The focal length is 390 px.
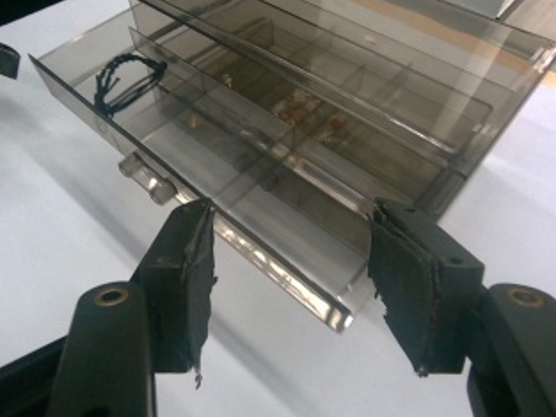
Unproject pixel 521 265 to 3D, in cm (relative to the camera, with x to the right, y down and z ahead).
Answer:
(15.9, 3.7, 25.8)

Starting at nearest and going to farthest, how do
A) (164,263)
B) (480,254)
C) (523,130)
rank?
1. (164,263)
2. (480,254)
3. (523,130)

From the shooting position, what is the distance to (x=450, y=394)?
21.3 cm

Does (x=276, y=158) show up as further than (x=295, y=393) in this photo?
Yes

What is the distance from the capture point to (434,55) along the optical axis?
0.254 metres

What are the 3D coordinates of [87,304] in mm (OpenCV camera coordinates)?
(-33, 17, 65)

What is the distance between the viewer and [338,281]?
0.249 meters

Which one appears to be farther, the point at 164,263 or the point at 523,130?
the point at 523,130

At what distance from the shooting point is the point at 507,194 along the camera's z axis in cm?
29.2

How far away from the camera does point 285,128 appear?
9.21 inches

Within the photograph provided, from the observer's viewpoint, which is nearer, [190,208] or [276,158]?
[190,208]

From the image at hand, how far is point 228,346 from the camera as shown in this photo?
22.4 centimetres

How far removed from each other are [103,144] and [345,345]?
0.789 feet

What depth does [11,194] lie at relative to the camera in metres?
0.280

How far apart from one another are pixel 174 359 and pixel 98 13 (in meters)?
0.466

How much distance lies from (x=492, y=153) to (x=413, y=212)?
0.264 metres

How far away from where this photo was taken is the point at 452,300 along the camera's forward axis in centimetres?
7.3

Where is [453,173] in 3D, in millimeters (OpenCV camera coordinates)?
(74, -15, 167)

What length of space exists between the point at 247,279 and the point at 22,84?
29.2 cm

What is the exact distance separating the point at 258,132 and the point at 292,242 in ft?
0.253

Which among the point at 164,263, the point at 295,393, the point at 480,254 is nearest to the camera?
the point at 164,263

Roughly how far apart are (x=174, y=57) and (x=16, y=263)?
17.4 cm

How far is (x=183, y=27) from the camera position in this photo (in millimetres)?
240
